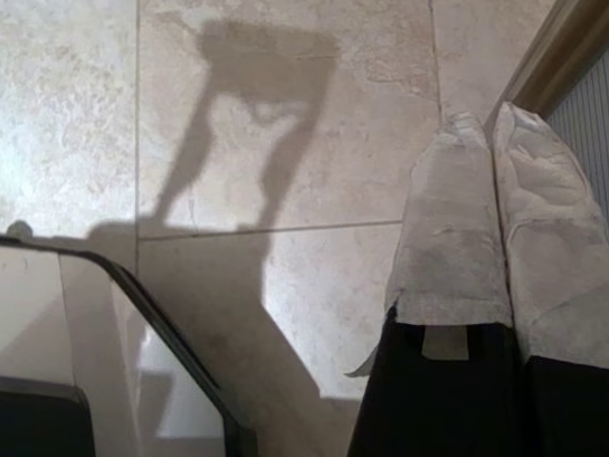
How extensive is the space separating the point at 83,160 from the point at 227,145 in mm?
149

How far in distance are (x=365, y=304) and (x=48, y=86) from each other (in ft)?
1.344

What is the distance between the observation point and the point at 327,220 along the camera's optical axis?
76.8 cm

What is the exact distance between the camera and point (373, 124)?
77.6 cm

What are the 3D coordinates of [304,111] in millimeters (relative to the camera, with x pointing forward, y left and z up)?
(785, 0, 128)

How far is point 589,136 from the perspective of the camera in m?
0.410

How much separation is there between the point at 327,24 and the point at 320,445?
0.444m

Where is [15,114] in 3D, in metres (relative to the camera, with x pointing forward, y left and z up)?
(0.811, 0.301, 0.123)

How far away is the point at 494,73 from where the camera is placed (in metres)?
0.772

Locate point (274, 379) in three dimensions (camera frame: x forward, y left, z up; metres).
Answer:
(0.754, 0.028, -0.149)

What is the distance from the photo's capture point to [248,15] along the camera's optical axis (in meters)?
0.803

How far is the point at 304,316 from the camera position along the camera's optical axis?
2.488 feet

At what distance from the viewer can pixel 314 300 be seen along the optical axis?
2.490 feet

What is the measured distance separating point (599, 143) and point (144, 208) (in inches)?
20.31

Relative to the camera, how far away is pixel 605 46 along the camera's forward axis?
1.184ft

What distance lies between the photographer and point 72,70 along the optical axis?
0.812 metres
